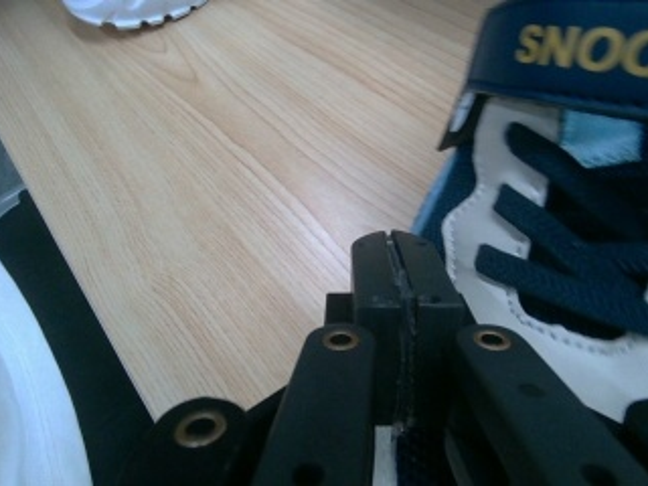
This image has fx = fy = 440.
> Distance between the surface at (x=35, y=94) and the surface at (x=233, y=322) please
The surface at (x=35, y=94) and the surface at (x=233, y=322) sit about 0.204 meters from each other.
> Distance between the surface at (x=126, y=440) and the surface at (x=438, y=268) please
The surface at (x=126, y=440) and the surface at (x=438, y=268) sit about 0.200 meters from each other.
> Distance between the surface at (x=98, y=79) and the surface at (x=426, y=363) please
The surface at (x=98, y=79) and the surface at (x=426, y=363) sit about 0.263 meters from each other.
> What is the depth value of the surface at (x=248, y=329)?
In this image, the depth of the surface at (x=248, y=329) is roughly 0.161 meters.
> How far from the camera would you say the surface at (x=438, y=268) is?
From where the picture was taken, the surface at (x=438, y=268) is about 0.087 meters away.
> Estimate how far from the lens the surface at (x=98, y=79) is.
The surface at (x=98, y=79) is at a depth of 0.261 meters.
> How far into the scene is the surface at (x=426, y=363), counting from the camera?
From the viewpoint of this photo, the surface at (x=426, y=363) is 0.076 meters away.
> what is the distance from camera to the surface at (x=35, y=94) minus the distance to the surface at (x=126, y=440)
Taking the surface at (x=126, y=440) as the reference, the surface at (x=35, y=94) is farther away by 0.045 meters.
